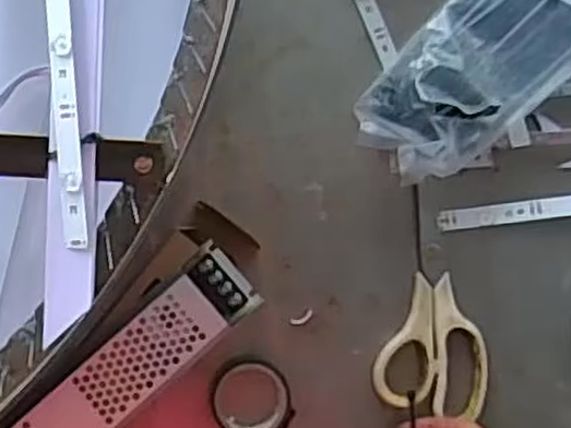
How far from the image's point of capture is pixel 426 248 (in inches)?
22.72

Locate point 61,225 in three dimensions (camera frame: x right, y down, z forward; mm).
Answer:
(-127, 6, 440)

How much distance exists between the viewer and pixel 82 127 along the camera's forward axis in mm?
437

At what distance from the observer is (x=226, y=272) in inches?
20.87

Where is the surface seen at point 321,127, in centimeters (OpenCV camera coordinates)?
(2.4, -6.3, 57.1)

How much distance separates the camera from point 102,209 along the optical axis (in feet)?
1.539

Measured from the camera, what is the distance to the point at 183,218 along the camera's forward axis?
0.555 meters

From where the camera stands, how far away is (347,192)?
1.881 feet

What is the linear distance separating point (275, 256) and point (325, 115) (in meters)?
0.107

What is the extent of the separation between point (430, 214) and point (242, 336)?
0.158 meters

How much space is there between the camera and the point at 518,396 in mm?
590

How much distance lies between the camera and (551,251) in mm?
597

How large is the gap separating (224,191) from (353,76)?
0.410 ft

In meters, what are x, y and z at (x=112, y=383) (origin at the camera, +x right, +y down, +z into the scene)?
(-0.110, 0.106, 0.504)

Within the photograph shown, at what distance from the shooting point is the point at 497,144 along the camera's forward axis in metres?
0.574

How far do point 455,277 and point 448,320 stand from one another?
0.030 meters
